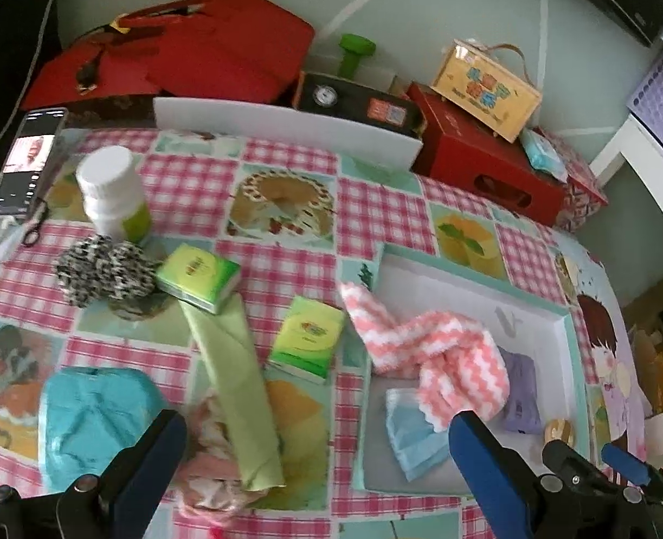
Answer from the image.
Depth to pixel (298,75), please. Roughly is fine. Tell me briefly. It's about 426 millimetres away.
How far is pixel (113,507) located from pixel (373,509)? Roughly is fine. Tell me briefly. Roughly 232 millimetres in a straight line.
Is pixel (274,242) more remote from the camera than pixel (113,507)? yes
